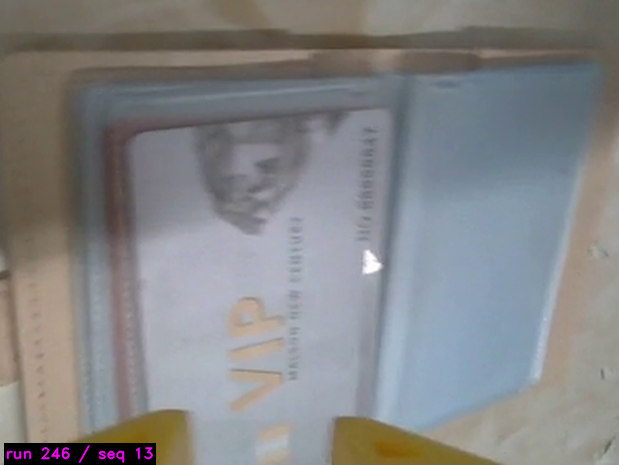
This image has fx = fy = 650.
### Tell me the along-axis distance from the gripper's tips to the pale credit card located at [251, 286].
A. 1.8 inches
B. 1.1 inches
A. 1.8 inches

